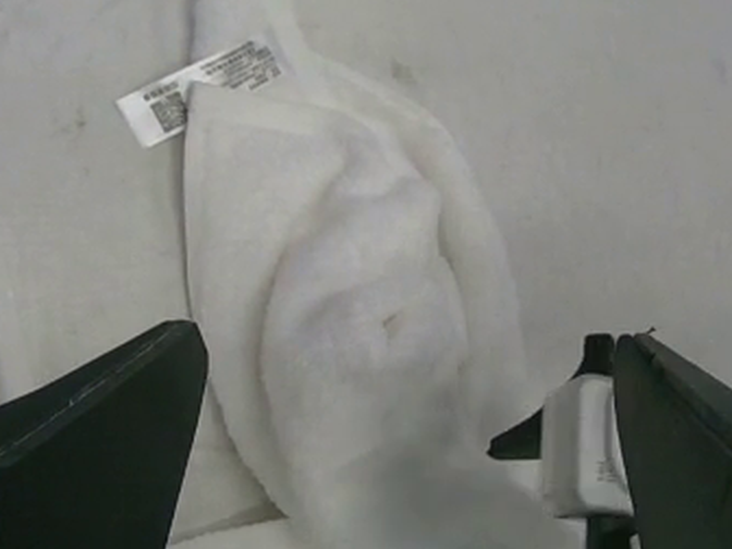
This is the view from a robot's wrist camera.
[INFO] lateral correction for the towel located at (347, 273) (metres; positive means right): -0.041
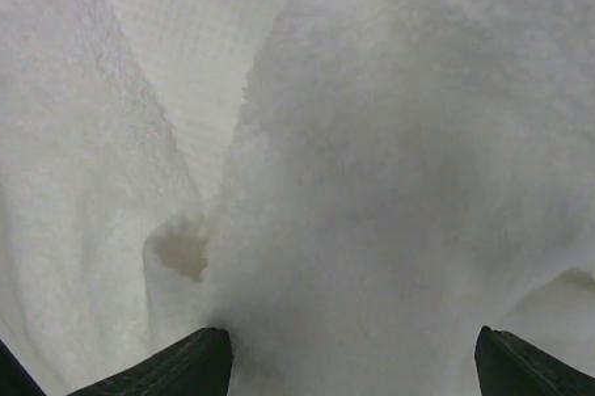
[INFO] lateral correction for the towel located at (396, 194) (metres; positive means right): 0.015
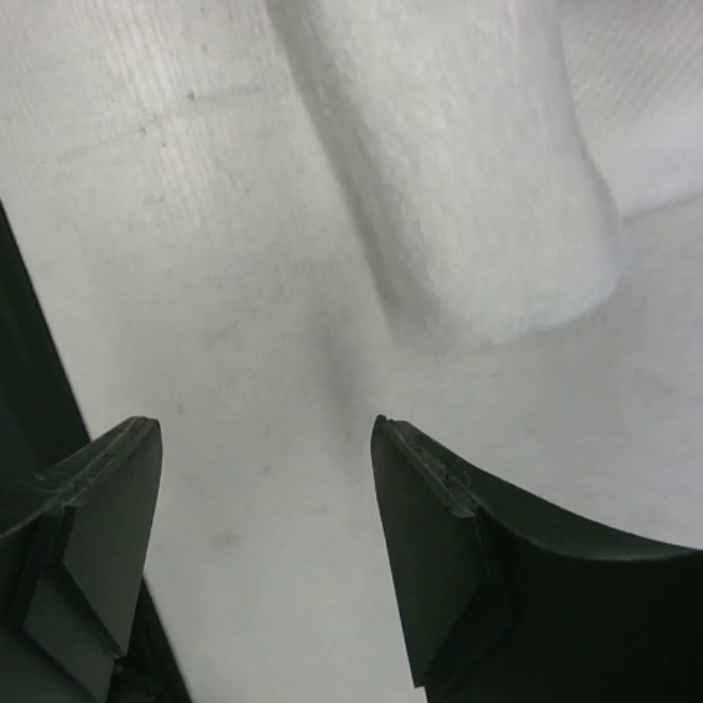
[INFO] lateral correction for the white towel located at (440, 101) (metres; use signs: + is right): 0.060
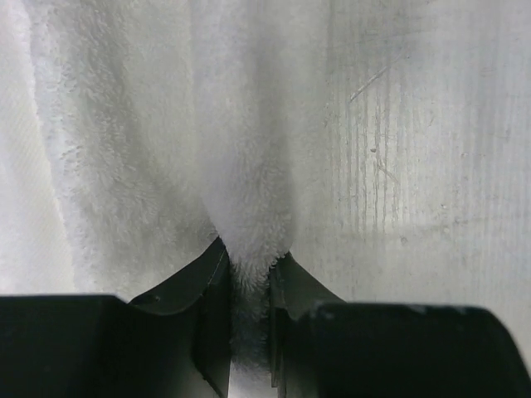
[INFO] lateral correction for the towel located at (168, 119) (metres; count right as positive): -0.041
